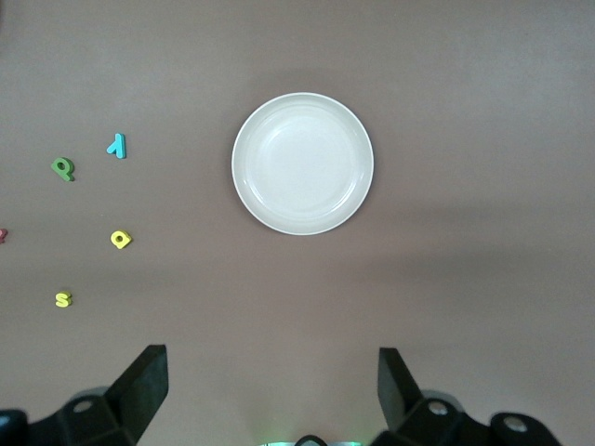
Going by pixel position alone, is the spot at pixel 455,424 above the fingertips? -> no
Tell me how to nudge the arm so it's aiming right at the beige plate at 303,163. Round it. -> 2 centimetres to the right / 11 centimetres up
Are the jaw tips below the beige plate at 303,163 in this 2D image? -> yes
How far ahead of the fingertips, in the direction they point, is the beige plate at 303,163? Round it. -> approx. 37 centimetres
